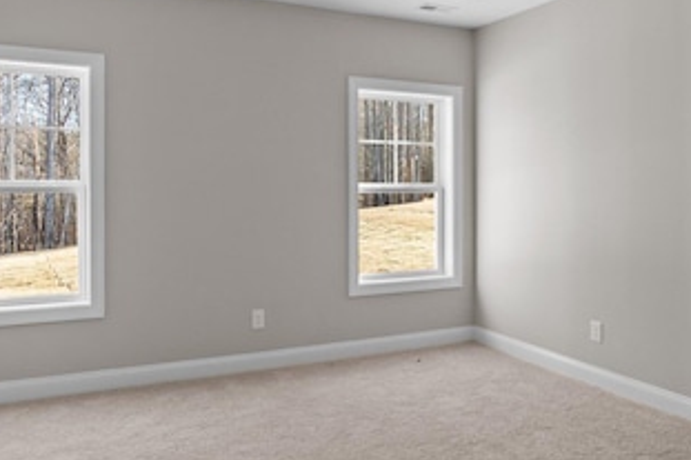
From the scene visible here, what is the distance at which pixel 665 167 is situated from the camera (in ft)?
12.5

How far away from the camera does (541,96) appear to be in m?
4.69

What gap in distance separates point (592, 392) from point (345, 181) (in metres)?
2.08

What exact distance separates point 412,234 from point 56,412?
2.74 m

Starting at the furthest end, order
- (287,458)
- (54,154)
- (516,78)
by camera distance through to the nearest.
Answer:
(516,78) > (54,154) > (287,458)

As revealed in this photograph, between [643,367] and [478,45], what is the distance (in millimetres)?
2636

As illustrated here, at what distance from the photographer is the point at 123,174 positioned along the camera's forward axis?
13.7 ft

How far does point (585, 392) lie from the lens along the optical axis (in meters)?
4.21

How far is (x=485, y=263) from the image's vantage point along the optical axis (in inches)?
210

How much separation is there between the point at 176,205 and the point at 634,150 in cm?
278

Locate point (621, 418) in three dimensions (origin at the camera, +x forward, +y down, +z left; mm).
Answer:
(3757, 980, -1453)

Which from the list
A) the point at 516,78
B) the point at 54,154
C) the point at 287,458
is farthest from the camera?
the point at 516,78

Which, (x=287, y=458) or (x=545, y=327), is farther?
(x=545, y=327)

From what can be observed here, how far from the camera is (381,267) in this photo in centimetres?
525

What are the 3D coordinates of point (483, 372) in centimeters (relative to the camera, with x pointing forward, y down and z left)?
(462, 91, -90)

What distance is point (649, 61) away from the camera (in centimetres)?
387

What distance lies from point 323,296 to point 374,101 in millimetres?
1498

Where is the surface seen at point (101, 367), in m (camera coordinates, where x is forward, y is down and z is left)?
(4.21, 0.80, 1.45)

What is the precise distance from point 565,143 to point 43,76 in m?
3.29

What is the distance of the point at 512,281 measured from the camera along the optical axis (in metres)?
5.07

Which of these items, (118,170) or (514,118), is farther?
(514,118)

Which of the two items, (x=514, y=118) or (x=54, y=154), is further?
(x=514, y=118)

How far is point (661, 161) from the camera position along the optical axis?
3.85m
